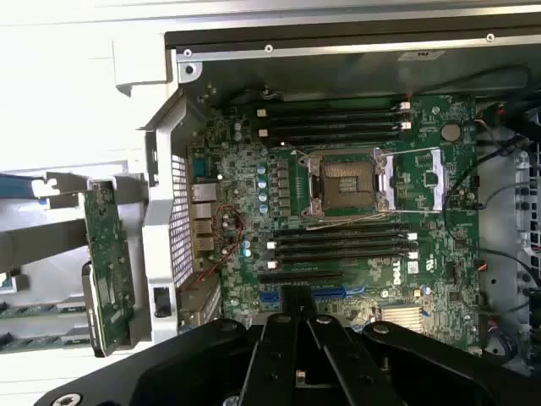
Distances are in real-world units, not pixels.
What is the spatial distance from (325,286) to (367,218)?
0.283 feet

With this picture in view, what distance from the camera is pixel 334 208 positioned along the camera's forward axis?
0.356 m

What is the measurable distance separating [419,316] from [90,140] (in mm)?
417

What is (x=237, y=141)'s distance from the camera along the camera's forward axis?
1.164 feet

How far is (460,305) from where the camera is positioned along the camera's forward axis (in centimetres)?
36.3

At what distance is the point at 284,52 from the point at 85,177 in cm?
28.2

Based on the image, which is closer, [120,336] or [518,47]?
[518,47]

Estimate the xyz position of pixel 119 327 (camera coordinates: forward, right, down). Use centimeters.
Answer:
(33.1, -15.1, 12.1)

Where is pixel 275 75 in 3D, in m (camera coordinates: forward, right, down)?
(0.259, 0.005, -0.102)

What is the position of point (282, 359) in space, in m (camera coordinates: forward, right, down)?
(0.084, 0.003, 0.039)

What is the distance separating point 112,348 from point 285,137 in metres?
0.270

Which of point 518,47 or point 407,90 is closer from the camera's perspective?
point 518,47

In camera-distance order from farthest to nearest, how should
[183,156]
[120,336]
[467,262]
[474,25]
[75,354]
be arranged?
[75,354] → [467,262] → [120,336] → [183,156] → [474,25]

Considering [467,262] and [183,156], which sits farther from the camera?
[467,262]

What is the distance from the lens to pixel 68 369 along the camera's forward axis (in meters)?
0.388

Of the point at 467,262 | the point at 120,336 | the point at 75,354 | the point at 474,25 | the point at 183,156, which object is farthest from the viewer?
the point at 75,354

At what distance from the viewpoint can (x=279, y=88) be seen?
30.9 centimetres

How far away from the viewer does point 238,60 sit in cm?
20.8

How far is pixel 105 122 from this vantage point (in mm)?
375

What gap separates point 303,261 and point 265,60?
0.216 m

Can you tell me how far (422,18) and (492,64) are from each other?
107 millimetres

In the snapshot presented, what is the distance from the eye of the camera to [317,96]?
348 mm

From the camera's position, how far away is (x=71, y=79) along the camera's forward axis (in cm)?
37.1
